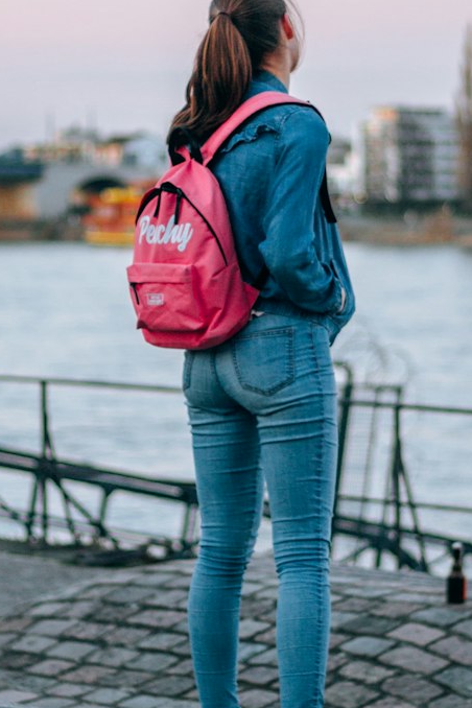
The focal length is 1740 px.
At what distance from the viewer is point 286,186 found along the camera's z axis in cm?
382

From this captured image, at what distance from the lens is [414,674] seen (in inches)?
251

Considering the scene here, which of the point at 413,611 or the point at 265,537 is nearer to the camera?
the point at 413,611

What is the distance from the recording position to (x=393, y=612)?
6940mm

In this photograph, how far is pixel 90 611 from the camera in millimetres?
7556

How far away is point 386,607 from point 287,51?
11.1 feet

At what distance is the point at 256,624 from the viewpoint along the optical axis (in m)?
7.08

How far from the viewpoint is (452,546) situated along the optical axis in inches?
277

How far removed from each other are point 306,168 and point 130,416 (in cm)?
3209

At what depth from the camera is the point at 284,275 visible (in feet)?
12.5

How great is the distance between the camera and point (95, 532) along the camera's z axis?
44.3ft

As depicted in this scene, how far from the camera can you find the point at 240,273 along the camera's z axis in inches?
155

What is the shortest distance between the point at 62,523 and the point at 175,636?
9.41 metres

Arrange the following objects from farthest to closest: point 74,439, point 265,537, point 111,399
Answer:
point 111,399
point 74,439
point 265,537

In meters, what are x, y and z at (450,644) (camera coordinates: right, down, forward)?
(0.80, 1.08, 6.59)

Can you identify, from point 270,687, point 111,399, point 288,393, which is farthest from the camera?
point 111,399

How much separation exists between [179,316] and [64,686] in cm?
310

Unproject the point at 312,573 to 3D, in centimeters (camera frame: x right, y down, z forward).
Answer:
(18, 50, 404)

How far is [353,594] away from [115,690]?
1137 millimetres

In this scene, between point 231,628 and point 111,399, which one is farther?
point 111,399

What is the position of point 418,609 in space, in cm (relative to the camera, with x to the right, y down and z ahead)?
(72, 100, 695)

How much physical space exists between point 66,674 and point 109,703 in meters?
0.45

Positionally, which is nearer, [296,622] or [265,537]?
[296,622]
